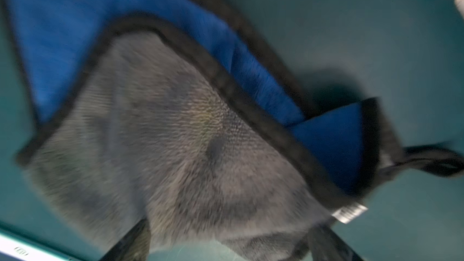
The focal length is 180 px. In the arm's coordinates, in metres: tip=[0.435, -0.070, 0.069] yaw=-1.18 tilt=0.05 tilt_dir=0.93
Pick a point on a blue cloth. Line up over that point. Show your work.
Blue cloth: pixel (62, 7)
Where the gripper would land: (226, 207)
Error right in the picture ≈ -0.093 m
Error up in the picture ≈ 0.100 m
Picture right, in the arm's axes = (cos(yaw), sin(yaw)) = (cos(-1.18), sin(-1.18)) = (0.381, -0.925)
Picture up, in the arm's axes = (-sin(yaw), cos(yaw)) = (0.925, 0.381)
Move = error right × picture right + error up × picture up = -0.093 × (0.381, -0.925) + 0.100 × (0.925, 0.381) = (0.057, 0.124) m
New position = tip + move = (0.435, -0.070) + (0.057, 0.124) = (0.492, 0.054) m
Length of the move = √(0.057² + 0.124²) = 0.136 m
Lined up before moving (within 0.02 m)? 0.136 ≥ 0.02, so no
